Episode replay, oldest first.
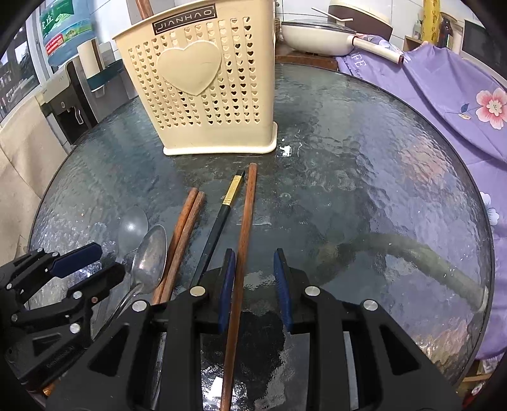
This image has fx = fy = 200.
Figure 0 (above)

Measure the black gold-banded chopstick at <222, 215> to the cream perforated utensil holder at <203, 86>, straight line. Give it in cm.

11.0 cm

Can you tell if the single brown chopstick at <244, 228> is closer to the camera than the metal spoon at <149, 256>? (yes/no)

no

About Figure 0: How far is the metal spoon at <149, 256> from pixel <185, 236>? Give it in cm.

3.2 cm

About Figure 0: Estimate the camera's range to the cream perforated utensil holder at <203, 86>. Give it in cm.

13.8 cm

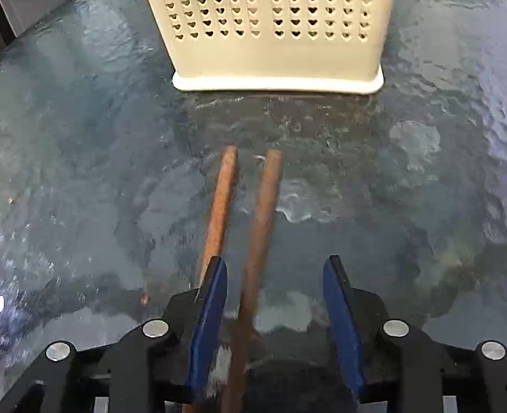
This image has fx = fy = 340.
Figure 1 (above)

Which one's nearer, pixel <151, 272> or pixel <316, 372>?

pixel <316, 372>

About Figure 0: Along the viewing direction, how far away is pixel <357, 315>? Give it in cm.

6.0 cm

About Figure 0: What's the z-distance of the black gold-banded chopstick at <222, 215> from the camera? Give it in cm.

15.1 cm

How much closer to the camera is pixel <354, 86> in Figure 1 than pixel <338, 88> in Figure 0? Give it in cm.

13.0 cm

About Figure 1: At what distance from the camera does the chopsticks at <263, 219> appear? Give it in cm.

14.8 cm

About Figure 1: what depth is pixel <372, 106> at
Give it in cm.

17.8 cm

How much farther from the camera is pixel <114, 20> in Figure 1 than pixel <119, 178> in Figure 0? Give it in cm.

9.0 cm

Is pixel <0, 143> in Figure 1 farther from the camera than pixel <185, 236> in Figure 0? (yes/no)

yes

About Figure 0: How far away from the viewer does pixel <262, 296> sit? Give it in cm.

11.6 cm

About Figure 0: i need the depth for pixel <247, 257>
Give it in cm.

13.4 cm

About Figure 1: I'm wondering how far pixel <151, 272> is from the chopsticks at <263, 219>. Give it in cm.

5.5 cm

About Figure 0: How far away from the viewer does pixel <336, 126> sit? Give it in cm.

22.2 cm

